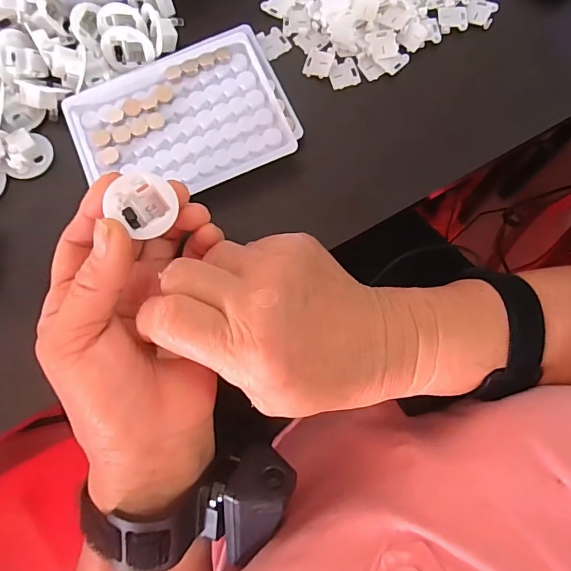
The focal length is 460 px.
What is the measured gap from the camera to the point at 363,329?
0.218 metres

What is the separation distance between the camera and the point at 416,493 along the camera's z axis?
0.706 ft

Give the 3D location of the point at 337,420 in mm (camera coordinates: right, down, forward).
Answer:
(35, 87, 303)

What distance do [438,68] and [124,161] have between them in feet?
0.725

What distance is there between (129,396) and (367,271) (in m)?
0.279

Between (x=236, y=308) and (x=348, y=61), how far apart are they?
21.0 cm

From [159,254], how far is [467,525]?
0.668ft

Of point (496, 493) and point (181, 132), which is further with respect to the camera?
point (181, 132)

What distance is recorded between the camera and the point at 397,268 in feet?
1.449

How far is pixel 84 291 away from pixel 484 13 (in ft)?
1.026

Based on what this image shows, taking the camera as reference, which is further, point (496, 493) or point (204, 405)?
point (204, 405)

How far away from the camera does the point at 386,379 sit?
8.72 inches

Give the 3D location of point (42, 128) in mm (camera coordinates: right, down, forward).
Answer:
(-166, -109, 326)

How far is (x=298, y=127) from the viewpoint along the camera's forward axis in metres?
0.295

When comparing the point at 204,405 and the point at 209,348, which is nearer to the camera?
the point at 209,348

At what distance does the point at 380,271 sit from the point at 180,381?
0.257 metres

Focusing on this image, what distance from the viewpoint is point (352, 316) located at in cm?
21.8

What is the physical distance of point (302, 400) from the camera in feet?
0.659

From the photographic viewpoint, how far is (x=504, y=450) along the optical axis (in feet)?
0.679

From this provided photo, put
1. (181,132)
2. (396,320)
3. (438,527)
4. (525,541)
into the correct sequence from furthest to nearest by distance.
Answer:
(181,132)
(396,320)
(438,527)
(525,541)

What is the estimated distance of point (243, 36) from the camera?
11.87 inches

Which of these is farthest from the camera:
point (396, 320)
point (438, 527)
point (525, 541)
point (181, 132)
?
point (181, 132)

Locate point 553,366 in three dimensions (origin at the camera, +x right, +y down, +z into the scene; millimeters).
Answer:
(145, 44, 238)
